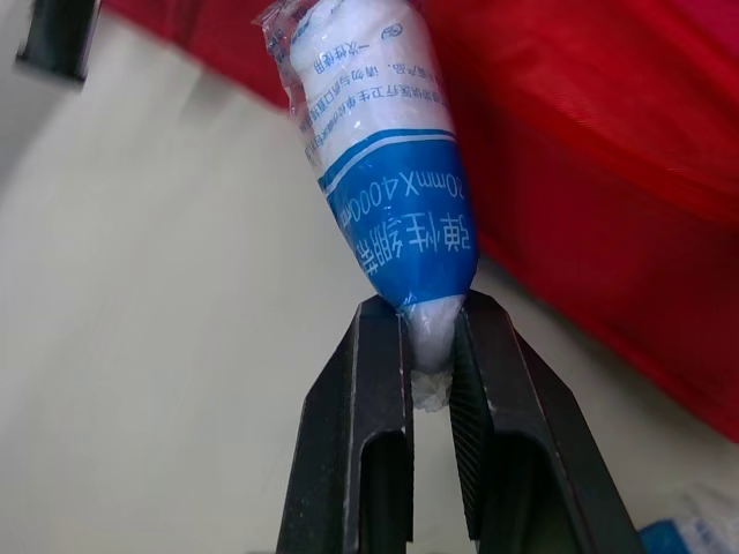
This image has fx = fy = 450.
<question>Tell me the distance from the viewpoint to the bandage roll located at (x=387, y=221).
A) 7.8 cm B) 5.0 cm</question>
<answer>A) 7.8 cm</answer>
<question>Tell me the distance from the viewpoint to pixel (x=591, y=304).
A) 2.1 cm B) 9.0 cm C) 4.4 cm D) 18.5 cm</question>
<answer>B) 9.0 cm</answer>
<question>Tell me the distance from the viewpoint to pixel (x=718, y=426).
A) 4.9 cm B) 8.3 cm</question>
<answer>B) 8.3 cm</answer>
